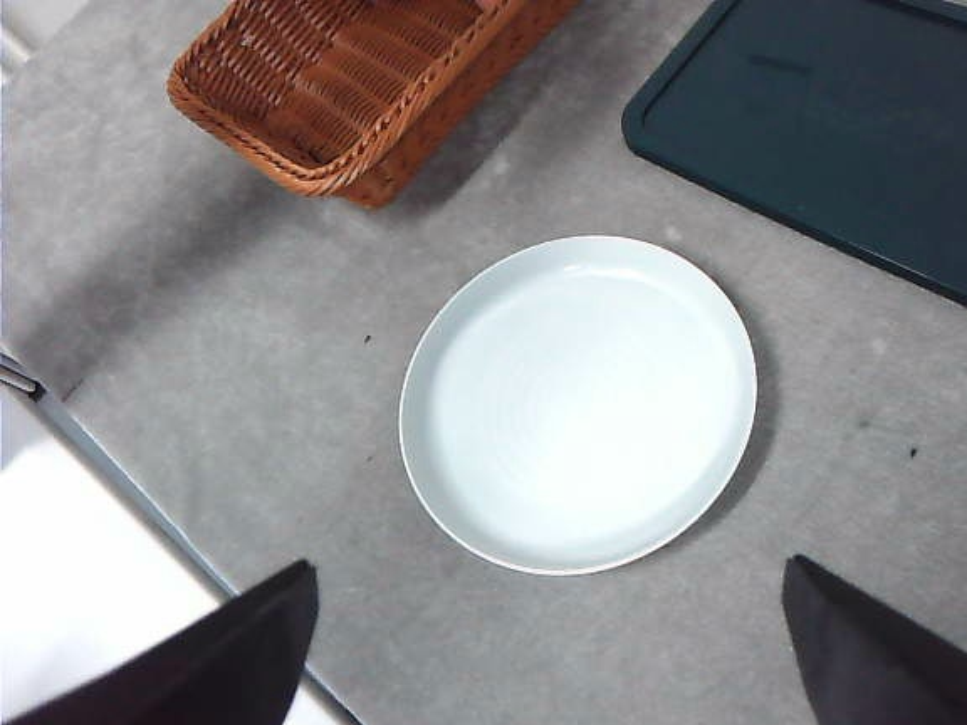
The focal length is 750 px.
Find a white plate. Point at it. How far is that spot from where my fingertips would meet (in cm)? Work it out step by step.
Where the fingertips would meet: pixel (556, 582), depth ≈ 12.3 cm
White plate: pixel (580, 386), depth ≈ 39.9 cm
Forward = object depth - fingertip depth = 39.9 - 12.3 = 27.6 cm
Right of the fingertips ≈ 1.5 cm
Down from the fingertips ≈ -3.7 cm
Distance = sqrt(forward^2 + right^2 + down^2) = sqrt(27.6^2 + 1.5^2 + (-3.7)^2) = 27.9 cm
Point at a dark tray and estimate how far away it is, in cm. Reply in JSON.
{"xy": [900, 130], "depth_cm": 40.6}
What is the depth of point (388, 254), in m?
0.47
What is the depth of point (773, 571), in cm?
34.0
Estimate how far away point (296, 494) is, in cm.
42.4
